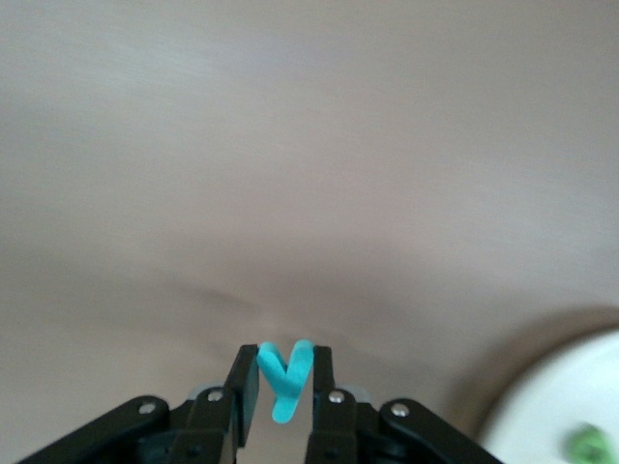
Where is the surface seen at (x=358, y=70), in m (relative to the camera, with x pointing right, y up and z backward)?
(0.024, 0.084, -0.191)

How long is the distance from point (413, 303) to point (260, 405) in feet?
0.340

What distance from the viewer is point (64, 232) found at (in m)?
0.189

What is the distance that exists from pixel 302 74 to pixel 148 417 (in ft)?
0.533

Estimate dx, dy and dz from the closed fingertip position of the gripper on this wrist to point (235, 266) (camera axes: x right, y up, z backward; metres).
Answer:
(-0.030, 0.042, -0.035)

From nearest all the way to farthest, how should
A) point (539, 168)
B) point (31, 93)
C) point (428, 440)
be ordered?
point (428, 440) → point (31, 93) → point (539, 168)

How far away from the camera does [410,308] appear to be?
0.210m

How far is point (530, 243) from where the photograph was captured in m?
0.211

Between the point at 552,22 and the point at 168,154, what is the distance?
21.3 centimetres

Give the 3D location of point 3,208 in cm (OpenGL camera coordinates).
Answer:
(-15.4, 1.3, -18.5)

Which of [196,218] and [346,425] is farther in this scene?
[196,218]

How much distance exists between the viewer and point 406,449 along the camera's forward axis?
0.099 meters

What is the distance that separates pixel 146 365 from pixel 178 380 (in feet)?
0.062

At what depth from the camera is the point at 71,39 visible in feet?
0.584

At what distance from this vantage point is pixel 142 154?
7.38 inches

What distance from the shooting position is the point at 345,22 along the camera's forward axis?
18.8cm

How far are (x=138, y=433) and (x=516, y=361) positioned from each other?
0.207 metres

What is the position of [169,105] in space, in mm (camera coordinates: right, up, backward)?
(-71, 64, -186)

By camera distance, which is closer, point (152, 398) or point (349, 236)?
point (152, 398)

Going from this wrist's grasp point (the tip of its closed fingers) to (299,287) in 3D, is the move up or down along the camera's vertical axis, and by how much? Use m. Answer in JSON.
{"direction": "up", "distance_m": 0.030}

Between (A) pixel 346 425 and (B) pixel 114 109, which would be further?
(B) pixel 114 109

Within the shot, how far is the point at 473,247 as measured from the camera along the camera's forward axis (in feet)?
0.685

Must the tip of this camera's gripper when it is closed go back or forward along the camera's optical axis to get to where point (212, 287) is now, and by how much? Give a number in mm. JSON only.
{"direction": "forward", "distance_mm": 35}

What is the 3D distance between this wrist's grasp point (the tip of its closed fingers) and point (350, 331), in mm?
56

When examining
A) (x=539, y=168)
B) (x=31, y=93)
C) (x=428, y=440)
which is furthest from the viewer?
(x=539, y=168)

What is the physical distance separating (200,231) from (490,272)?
16.2 centimetres

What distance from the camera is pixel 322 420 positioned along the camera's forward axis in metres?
0.106
